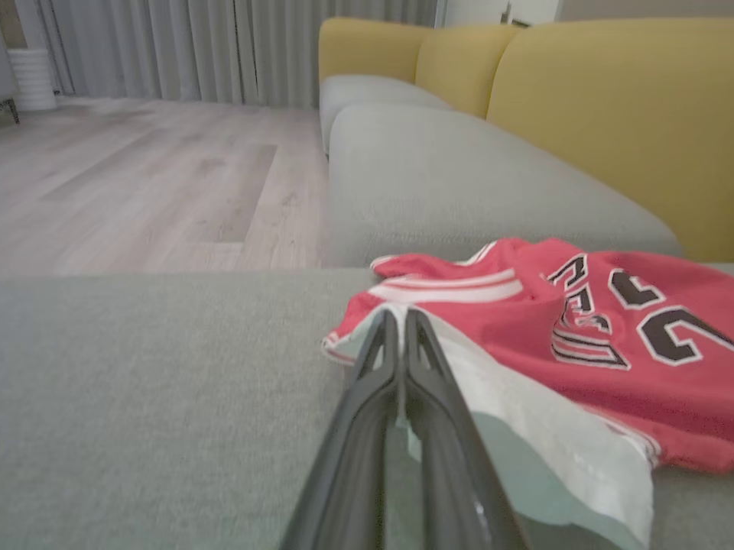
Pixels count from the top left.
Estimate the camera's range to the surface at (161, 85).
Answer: Approximately 120.6 inches.
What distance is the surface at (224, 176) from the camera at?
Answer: Estimated at 63.9 inches.
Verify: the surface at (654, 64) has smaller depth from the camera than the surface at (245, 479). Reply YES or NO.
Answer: NO
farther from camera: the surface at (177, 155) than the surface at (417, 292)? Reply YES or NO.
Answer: YES
